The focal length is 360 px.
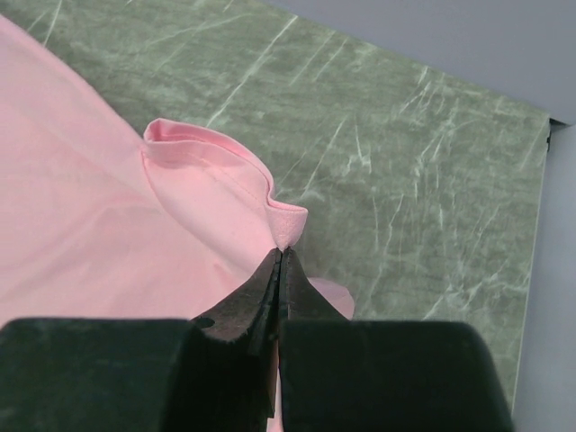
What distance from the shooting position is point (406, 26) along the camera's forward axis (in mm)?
374

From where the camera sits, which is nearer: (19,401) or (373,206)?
(19,401)

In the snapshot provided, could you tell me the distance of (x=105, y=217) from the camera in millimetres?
319

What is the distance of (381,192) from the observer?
14.49 inches

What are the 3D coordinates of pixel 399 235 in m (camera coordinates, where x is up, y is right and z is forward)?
(-0.022, 0.106, 0.361)

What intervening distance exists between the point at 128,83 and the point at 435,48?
12.96 inches

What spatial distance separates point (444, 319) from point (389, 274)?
70 mm

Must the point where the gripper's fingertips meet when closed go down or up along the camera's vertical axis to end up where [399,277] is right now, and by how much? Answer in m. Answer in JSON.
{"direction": "down", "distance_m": 0.045}

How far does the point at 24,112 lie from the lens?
325 millimetres

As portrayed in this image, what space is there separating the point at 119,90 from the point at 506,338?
1.513 ft

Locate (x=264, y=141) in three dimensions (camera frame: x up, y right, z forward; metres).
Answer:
(0.074, -0.031, 0.360)

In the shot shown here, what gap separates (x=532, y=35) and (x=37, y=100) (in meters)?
0.472

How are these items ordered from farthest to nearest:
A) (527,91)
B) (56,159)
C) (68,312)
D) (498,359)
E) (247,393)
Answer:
(527,91) → (498,359) → (56,159) → (68,312) → (247,393)

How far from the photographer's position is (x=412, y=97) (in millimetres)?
399

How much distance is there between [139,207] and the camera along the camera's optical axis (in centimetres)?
32.5

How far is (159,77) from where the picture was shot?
35.8 centimetres

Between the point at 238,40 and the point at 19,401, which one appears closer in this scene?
the point at 19,401

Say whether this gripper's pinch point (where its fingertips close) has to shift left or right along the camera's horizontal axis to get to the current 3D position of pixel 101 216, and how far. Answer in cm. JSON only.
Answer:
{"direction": "left", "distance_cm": 17.0}

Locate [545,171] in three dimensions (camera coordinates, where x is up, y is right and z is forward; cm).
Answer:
(5.0, 29.1, 40.7)

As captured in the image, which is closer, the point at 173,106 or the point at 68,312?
the point at 68,312

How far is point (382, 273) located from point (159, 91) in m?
0.287

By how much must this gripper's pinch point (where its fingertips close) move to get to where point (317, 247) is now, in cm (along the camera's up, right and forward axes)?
(-1.4, 2.7, 19.6)

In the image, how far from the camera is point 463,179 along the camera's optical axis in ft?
1.268

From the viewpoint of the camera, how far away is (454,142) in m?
0.395

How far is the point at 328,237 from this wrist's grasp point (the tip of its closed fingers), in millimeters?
203

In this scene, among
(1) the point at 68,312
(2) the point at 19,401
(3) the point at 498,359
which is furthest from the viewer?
(3) the point at 498,359

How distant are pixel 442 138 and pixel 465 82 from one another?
0.273 feet
